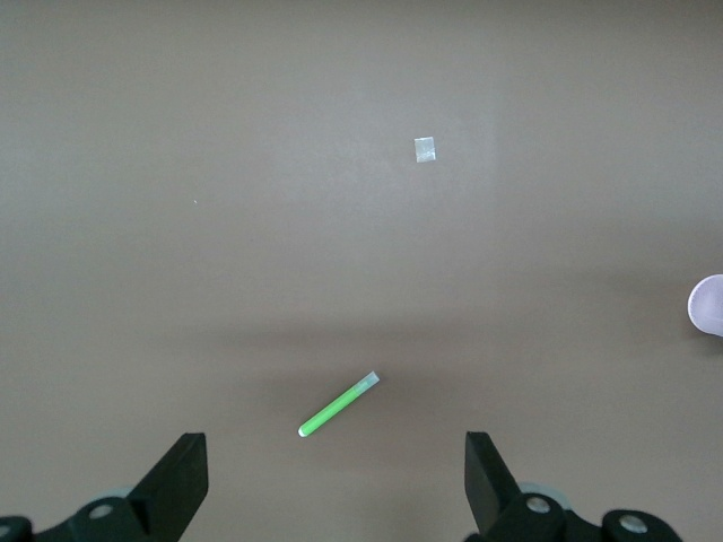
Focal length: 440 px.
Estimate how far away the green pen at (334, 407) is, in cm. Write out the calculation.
Physical size ~ 13.4 cm
Edges: (299, 435), (377, 375)
Apparent size = sqrt((377 - 299)**2 + (435 - 375)**2) = 98 px
Depth = focal length * physical size / apparent size = 440 * 13.4 / 98 = 60.2 cm
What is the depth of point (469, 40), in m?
0.545
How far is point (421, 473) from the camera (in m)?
0.610
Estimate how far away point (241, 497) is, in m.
0.613
